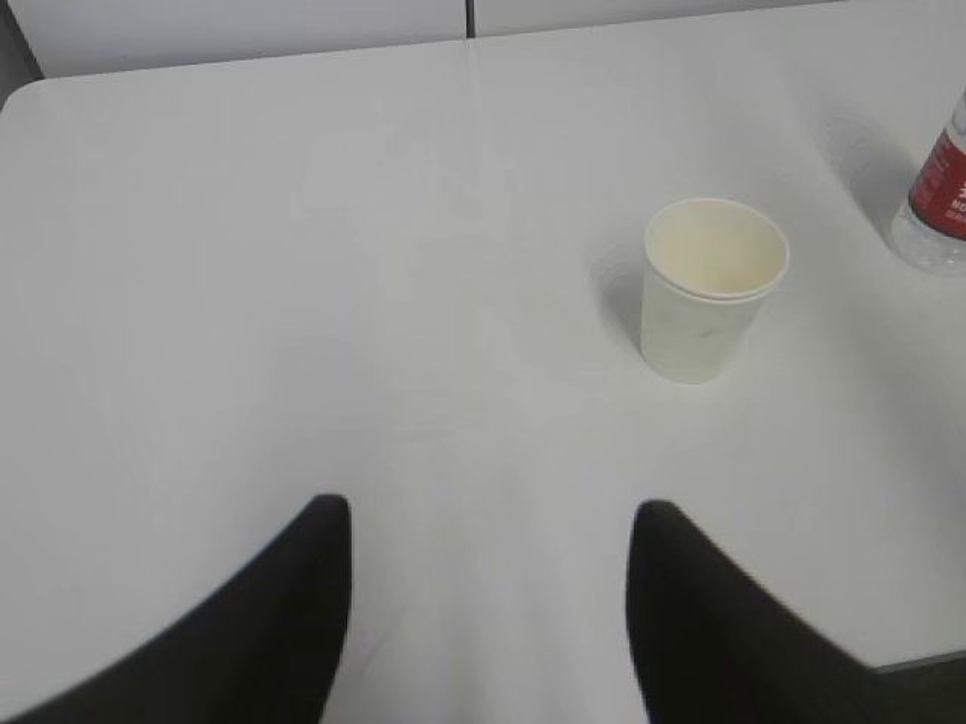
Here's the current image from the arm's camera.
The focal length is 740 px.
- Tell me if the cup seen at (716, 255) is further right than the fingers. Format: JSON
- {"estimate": true}
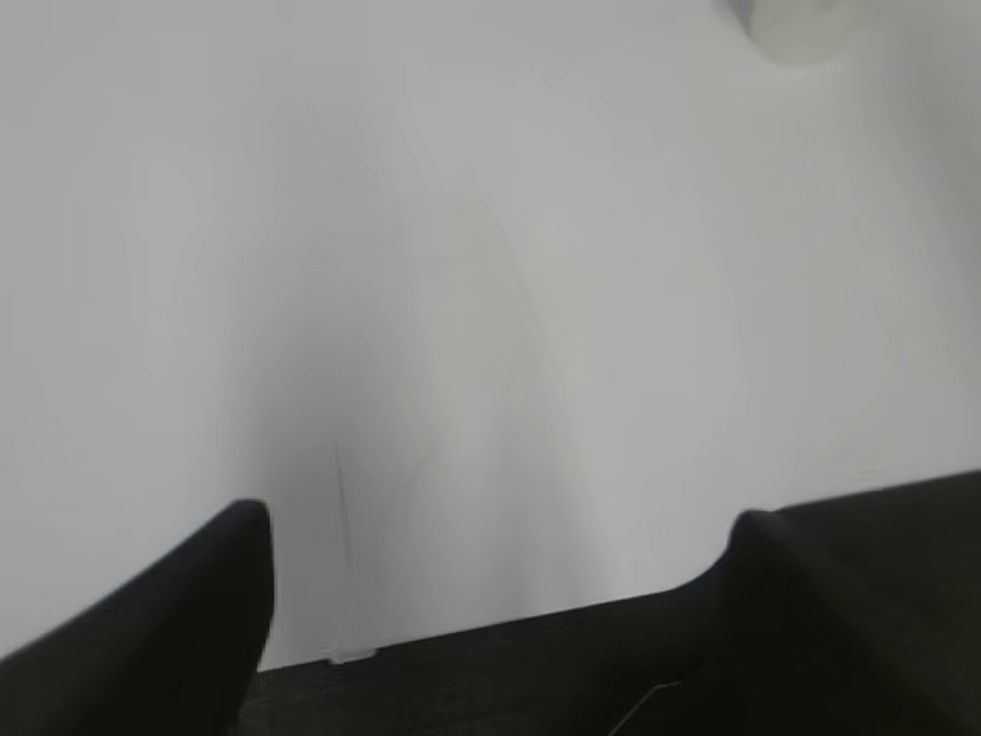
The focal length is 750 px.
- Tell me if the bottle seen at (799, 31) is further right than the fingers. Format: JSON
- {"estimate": true}
